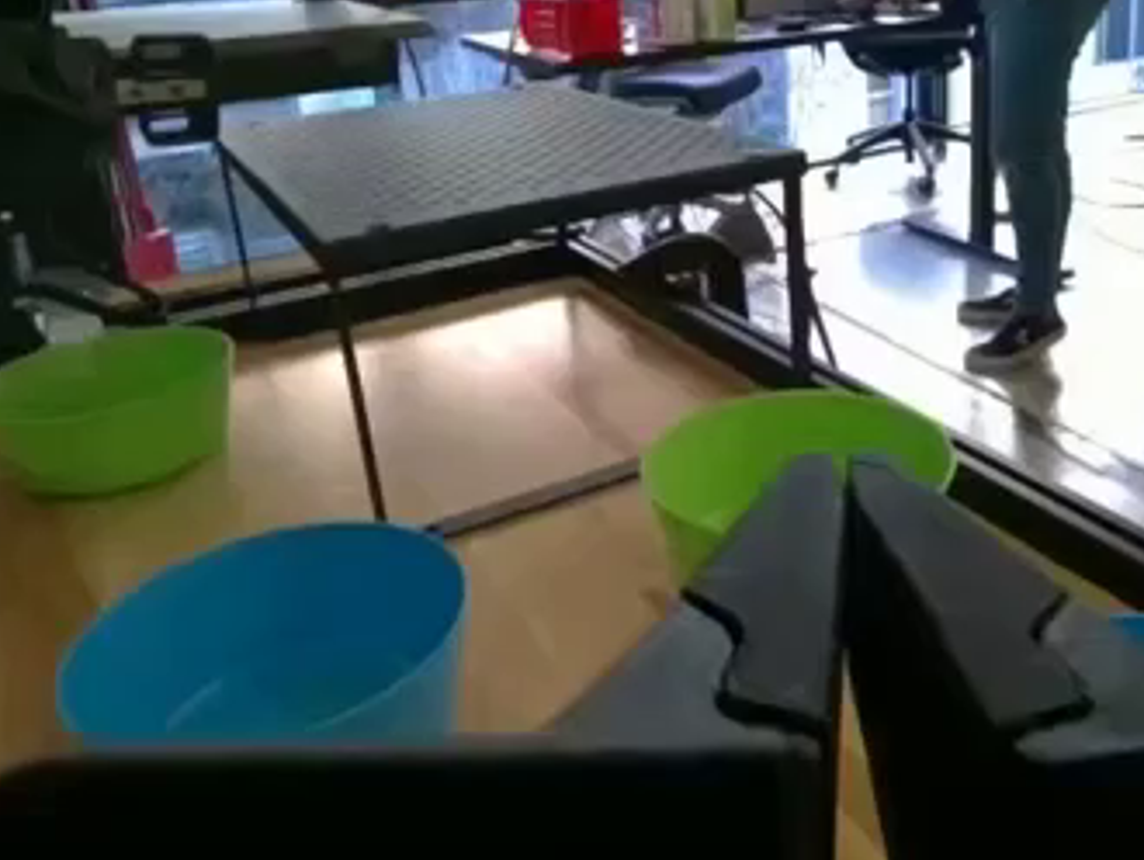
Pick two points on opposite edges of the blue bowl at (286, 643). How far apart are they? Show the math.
True span ~ 11.6 cm
Edge pixels: (76, 638), (457, 631)
Span in the image = sqrt((457 - 76)**2 + (638 - 631)**2) = 381 px
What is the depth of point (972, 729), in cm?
6.2
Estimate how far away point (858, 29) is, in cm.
267.7
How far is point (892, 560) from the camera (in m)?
0.080
